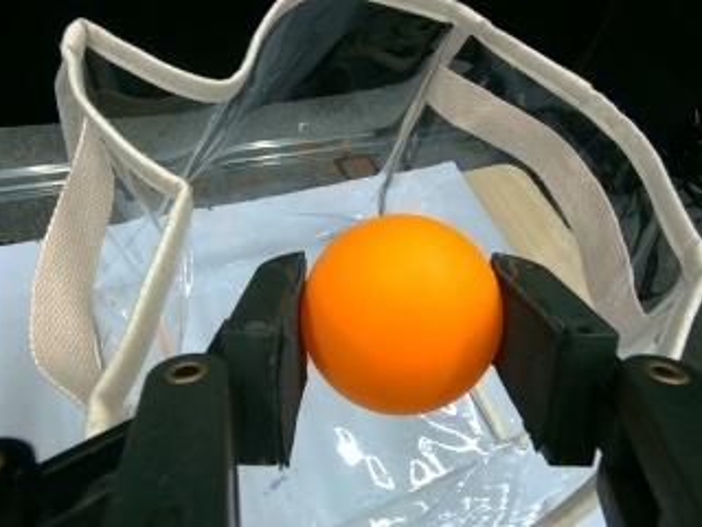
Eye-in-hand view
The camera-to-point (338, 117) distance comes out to 31.1cm.
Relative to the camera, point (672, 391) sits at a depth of 6.1cm.
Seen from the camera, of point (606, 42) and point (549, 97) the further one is point (606, 42).
